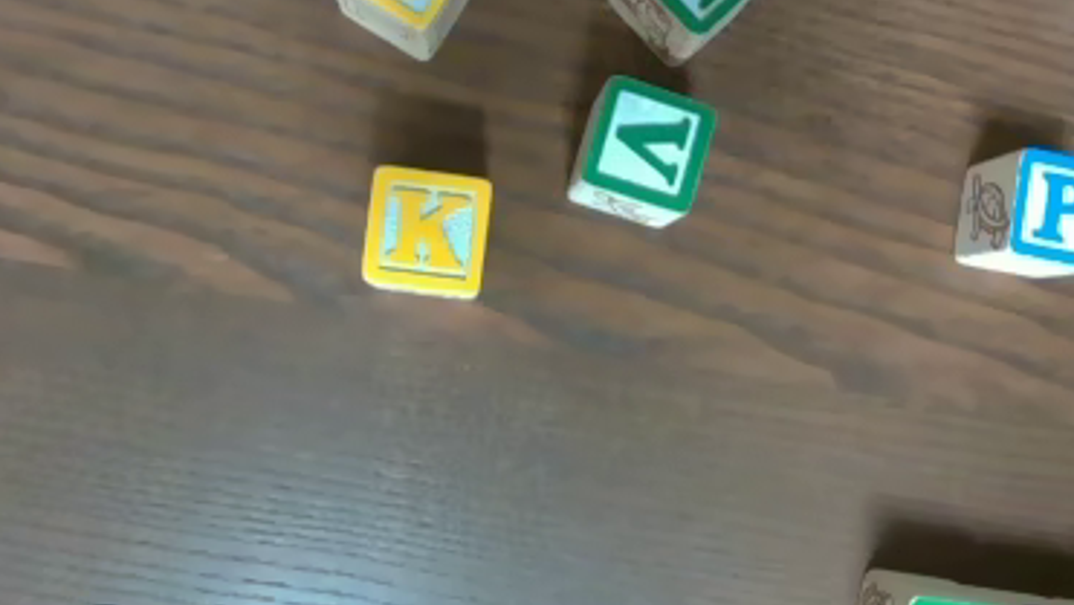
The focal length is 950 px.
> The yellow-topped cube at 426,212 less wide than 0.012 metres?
no
